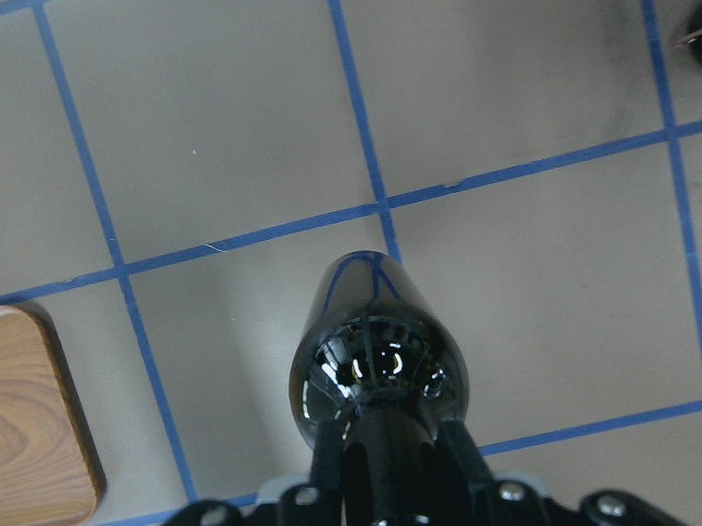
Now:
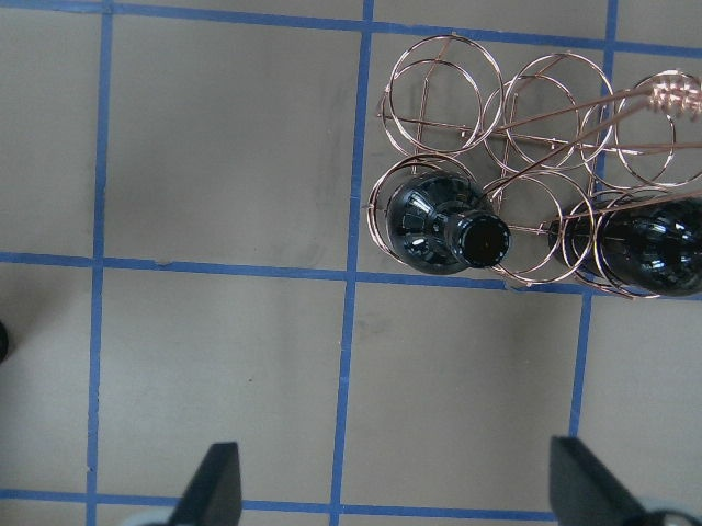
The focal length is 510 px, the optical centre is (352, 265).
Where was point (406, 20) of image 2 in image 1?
out of view
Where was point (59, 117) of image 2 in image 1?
[300, 58]
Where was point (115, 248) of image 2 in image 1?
[397, 184]
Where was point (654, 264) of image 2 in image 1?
out of view
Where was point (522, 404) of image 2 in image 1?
out of view
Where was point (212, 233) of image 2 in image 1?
[499, 134]
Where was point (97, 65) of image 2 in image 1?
out of view
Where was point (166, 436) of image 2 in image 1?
[504, 372]
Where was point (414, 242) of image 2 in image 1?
out of view
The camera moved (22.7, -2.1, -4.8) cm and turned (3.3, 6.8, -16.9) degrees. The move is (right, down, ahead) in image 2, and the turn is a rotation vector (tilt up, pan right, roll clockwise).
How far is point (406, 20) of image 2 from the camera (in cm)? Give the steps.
Same point in image 1: out of view, so can't triangulate
Depth ≈ 47.2 cm
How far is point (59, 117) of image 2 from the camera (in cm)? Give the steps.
Same point in image 1: (300, 58)
Lens distortion: small
Corrected for the turn = (300, 58) rotated by (-3.3, -6.8, 16.9) degrees = (299, 74)
Shift in x = 299 - 59 = 240 px
Pixels from centre = 299 - 352 = -53 px
Depth = (focal length × move right - pixels from centre × move ahead) / shift = (510 × 22.7 - (-53) × (-4.8)) / 240 = (11577 - 254.4) / 240 = 11322.6 / 240 = 47.2 cm
